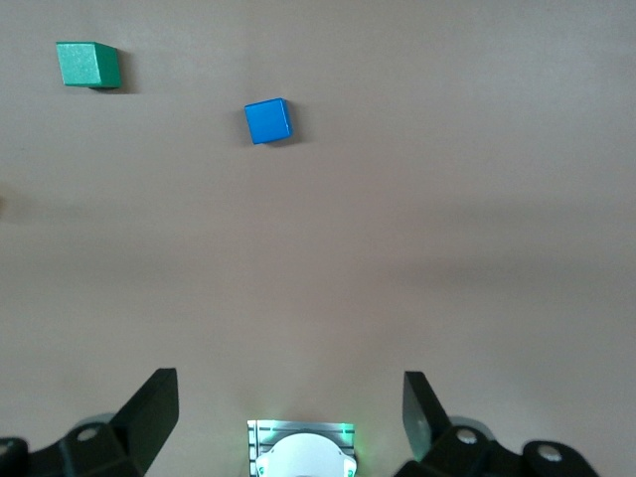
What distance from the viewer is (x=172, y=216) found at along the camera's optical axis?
582mm

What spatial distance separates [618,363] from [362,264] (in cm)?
47.0

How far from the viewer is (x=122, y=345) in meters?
0.654

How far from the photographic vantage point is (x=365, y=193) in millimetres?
565

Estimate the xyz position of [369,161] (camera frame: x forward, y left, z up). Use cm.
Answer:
(55.0, -6.9, 11.2)

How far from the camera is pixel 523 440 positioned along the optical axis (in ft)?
2.282

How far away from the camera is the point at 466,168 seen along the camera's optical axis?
550 millimetres

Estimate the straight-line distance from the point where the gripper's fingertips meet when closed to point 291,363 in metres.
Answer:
0.517

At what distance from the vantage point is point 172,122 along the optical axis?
0.540 meters

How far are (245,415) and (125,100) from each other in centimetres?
55.5

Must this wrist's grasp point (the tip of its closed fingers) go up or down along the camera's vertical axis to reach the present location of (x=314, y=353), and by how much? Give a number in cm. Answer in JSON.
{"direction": "down", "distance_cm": 13.2}

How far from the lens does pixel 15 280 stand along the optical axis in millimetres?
621

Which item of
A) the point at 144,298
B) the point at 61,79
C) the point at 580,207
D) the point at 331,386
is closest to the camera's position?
the point at 61,79

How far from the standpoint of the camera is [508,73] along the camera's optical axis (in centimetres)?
51.0

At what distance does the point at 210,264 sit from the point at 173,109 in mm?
234

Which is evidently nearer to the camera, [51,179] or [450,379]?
[51,179]

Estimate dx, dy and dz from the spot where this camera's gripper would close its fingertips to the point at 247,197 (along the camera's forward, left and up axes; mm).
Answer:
(406, 97, 123)

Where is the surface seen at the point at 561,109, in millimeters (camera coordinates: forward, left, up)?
(522, -331, 179)

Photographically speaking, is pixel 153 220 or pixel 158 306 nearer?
pixel 153 220

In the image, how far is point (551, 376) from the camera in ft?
2.143

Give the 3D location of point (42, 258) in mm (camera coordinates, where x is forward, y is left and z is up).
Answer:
(608, 444, -30)

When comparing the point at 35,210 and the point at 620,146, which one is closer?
the point at 620,146

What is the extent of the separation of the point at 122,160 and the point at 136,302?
0.230m

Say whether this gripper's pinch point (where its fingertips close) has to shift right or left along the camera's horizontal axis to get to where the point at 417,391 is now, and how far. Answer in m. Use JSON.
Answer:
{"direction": "right", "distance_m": 0.044}

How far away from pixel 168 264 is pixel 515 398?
2.074ft

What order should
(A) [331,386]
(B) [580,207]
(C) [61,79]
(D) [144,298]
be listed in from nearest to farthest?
(C) [61,79]
(B) [580,207]
(D) [144,298]
(A) [331,386]

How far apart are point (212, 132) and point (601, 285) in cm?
63.9
